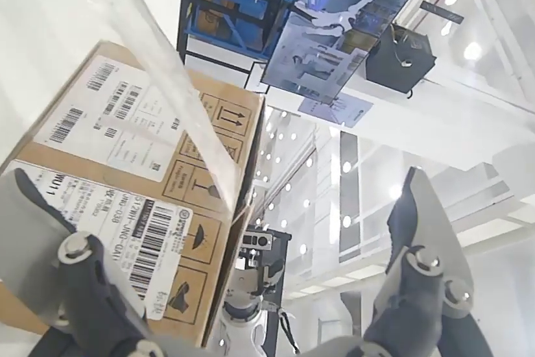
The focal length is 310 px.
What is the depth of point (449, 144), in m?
4.369
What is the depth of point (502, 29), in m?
4.009
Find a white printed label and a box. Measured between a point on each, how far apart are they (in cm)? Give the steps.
White printed label: pixel (115, 120), depth ≈ 24.4 cm
Box: pixel (147, 194), depth ≈ 22.2 cm
Difference in the image plane ≈ 6.5 cm
Depth difference = 24.4 - 22.2 = 2.2 cm
Straight-line distance = √(difference in the image plane² + depth difference²) = √(6.5² + 2.2²) = 6.9 cm
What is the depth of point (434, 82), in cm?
429.8
